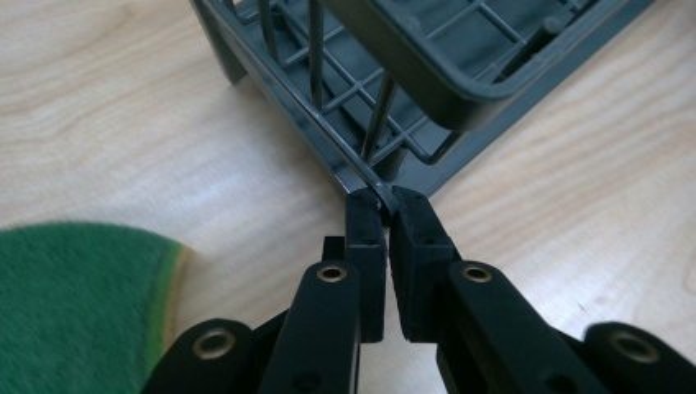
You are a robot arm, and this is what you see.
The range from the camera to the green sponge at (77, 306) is 100 millimeters.
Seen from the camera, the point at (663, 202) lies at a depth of 156 millimeters.
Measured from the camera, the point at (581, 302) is 141 millimeters away.
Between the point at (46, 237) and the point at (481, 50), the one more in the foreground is the point at (46, 237).
